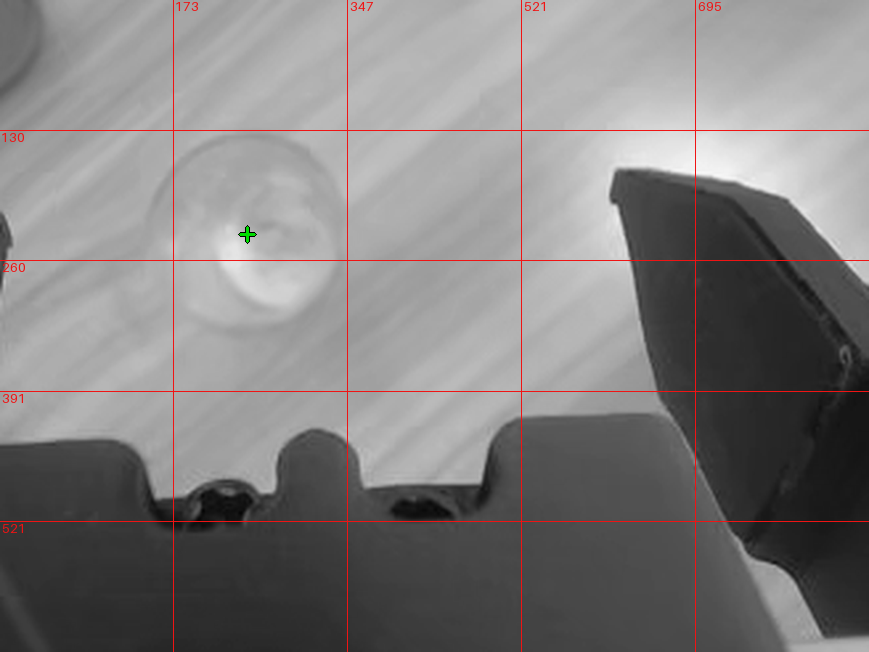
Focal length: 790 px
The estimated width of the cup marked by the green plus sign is 0.091 m.
